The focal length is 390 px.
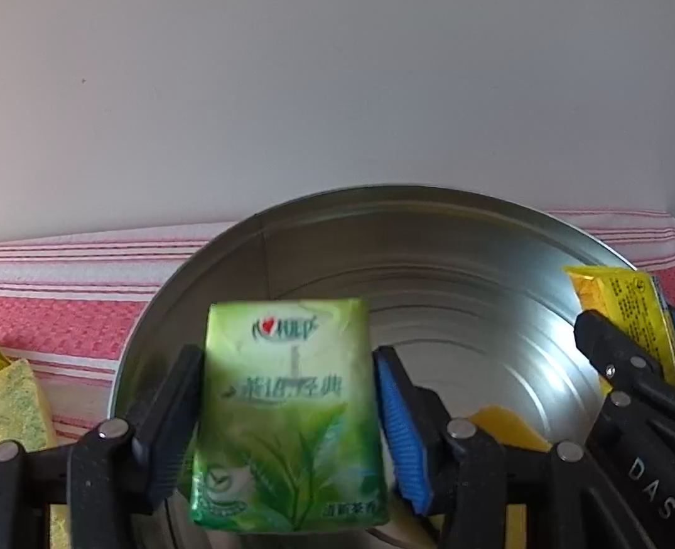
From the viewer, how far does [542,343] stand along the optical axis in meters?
0.208

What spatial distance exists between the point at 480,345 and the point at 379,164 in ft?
0.535

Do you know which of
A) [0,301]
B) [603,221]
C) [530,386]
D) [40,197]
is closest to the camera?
[530,386]

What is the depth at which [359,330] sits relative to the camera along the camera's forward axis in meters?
0.108

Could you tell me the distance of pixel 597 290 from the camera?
5.42 inches

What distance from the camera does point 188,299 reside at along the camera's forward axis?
0.505ft

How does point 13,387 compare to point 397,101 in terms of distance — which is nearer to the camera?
point 13,387

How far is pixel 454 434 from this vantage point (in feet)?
0.255

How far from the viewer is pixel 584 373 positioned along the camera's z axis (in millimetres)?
180

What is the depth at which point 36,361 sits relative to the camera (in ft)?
0.577

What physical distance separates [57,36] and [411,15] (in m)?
0.263

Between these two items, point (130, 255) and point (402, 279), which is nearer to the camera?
point (402, 279)

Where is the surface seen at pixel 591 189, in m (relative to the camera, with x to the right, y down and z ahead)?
(0.280, -0.087, 0.347)

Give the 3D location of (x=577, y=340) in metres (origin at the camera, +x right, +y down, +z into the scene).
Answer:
(0.101, 0.028, 0.137)

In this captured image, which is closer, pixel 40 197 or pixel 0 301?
pixel 0 301

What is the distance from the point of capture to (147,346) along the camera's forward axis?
12.5 cm

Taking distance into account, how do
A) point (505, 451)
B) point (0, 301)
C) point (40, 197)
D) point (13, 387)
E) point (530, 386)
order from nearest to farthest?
1. point (505, 451)
2. point (13, 387)
3. point (530, 386)
4. point (0, 301)
5. point (40, 197)

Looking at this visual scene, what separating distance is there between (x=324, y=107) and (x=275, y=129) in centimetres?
4.0

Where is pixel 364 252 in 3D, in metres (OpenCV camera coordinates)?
(0.016, -0.013, 0.234)

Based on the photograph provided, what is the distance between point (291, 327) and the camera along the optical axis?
0.105m

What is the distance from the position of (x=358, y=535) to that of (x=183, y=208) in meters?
0.269

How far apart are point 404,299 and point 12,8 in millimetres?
363

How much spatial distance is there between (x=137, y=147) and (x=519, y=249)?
28.5 cm
